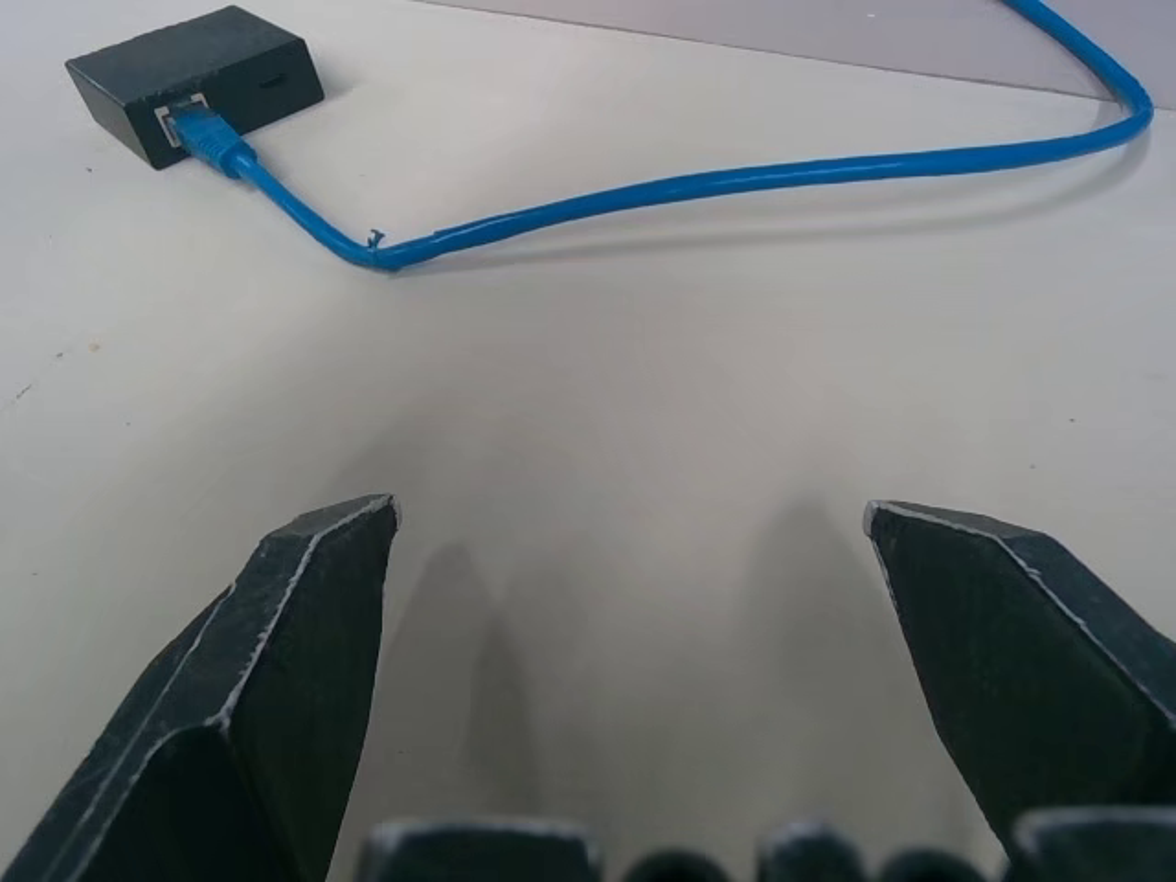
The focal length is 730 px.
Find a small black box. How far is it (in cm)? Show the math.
Pixel: (226, 59)
Opposite edges: (96, 120), (306, 47)
Apparent size = √((306 − 96)² + (120 − 47)²) = 222 px
Physical size ≈ 6.3 cm
Distance = focal length × physical size ÷ apparent size = 730 × 6.3 ÷ 222 = 20.7 cm
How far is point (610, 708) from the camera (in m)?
0.10
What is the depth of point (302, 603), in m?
0.07
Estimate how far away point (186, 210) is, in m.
0.18
